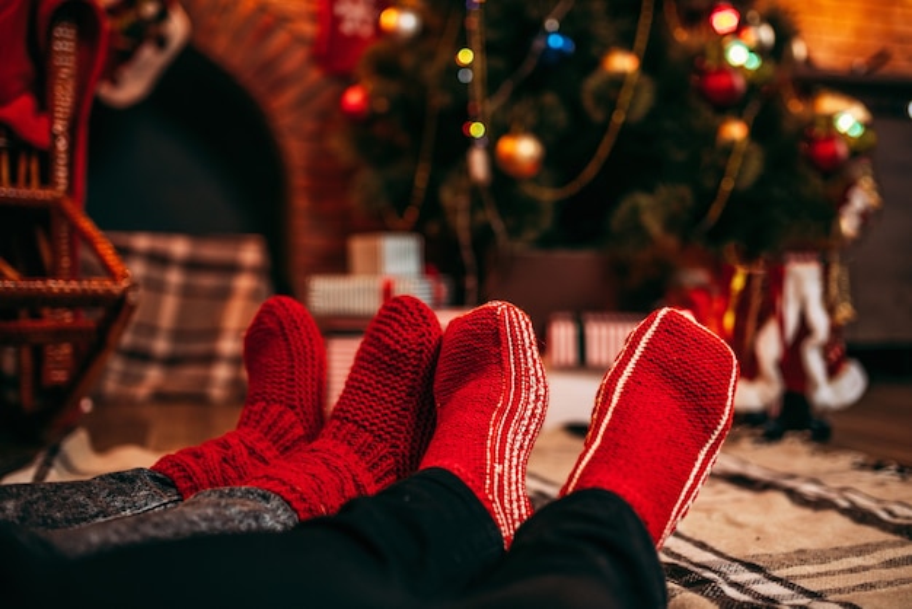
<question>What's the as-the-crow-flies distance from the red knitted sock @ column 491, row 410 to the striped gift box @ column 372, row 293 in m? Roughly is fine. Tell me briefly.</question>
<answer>About 1.0 m.</answer>
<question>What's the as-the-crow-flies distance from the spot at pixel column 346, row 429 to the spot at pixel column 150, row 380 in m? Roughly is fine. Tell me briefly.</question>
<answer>About 1.4 m.</answer>
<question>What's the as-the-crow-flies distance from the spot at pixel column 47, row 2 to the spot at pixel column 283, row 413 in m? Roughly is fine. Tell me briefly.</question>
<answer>About 0.8 m.</answer>
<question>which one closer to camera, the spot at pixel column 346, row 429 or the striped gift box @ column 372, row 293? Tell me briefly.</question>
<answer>the spot at pixel column 346, row 429</answer>
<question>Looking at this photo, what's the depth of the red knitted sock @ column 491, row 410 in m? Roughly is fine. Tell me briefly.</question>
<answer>About 1.1 m.</answer>
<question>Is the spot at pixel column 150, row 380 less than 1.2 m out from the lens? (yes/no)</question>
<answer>no</answer>
